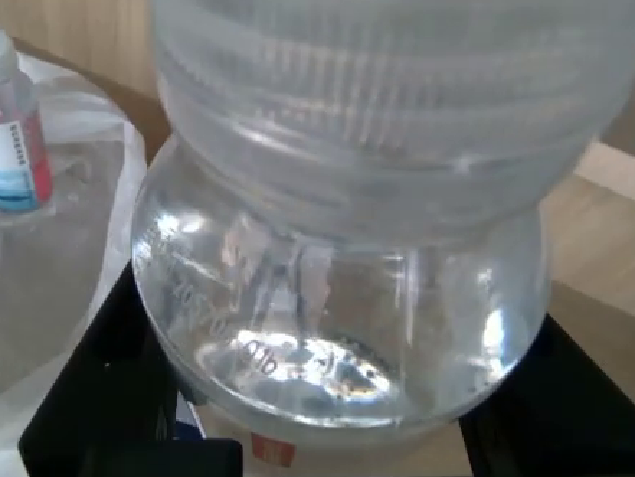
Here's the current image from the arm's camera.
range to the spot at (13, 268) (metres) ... 0.392
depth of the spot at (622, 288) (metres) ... 0.509
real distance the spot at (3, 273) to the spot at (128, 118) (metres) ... 0.211
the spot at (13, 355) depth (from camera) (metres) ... 0.356
